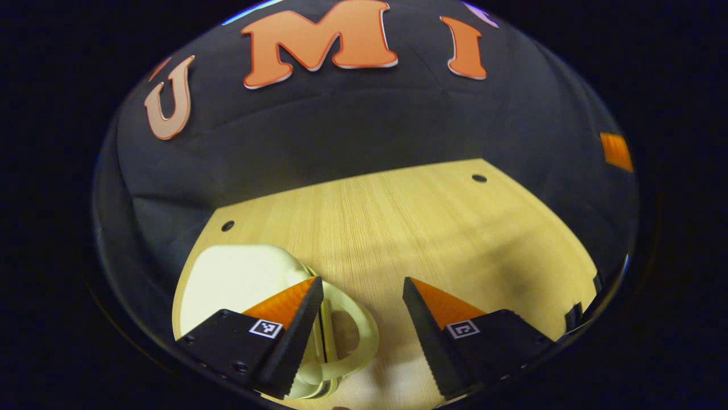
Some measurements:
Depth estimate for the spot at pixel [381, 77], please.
33.7 cm
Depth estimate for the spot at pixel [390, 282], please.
31.6 cm
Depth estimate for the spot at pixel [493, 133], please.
49.0 cm
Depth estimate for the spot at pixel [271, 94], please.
31.8 cm
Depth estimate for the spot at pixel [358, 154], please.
53.0 cm
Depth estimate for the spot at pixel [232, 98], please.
28.9 cm
